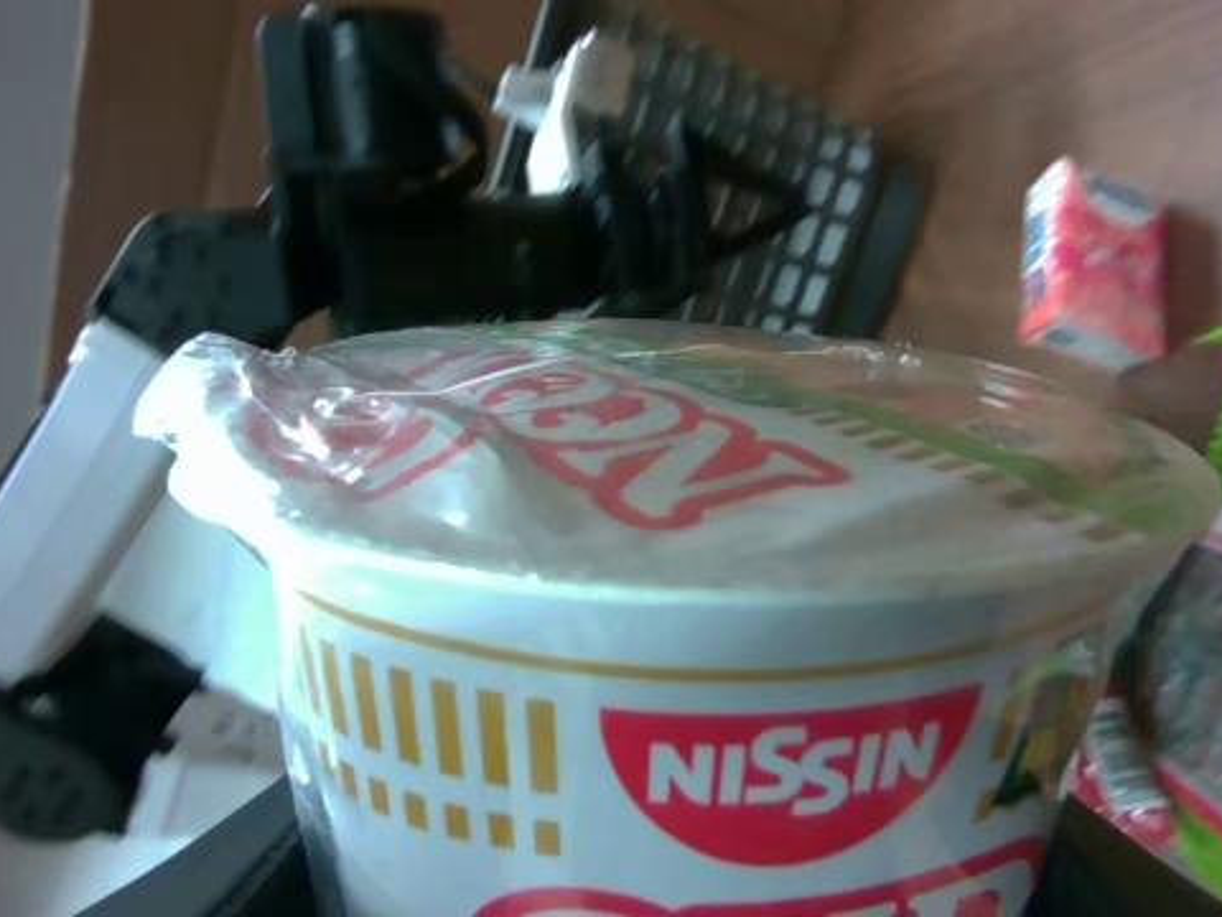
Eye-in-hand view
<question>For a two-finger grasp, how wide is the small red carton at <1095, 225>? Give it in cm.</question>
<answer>around 5.4 centimeters</answer>
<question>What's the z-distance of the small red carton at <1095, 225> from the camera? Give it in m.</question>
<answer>around 0.321 meters</answer>
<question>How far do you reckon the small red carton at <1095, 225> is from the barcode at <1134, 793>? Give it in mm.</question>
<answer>around 208 millimeters</answer>
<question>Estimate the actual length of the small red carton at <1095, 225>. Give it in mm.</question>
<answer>around 76 millimeters</answer>
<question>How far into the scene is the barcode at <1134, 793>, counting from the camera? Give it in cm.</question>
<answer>around 24.5 centimeters</answer>
